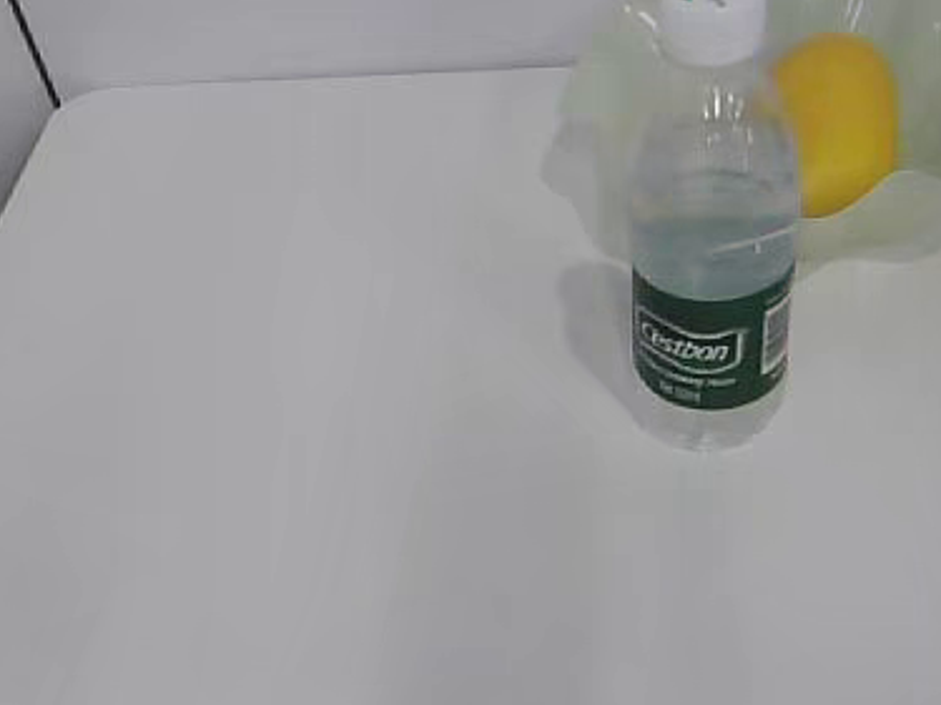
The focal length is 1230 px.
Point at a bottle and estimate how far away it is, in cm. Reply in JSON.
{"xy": [718, 164], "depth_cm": 39.2}
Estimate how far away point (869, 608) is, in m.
0.423
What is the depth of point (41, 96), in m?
0.671
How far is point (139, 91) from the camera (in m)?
0.668
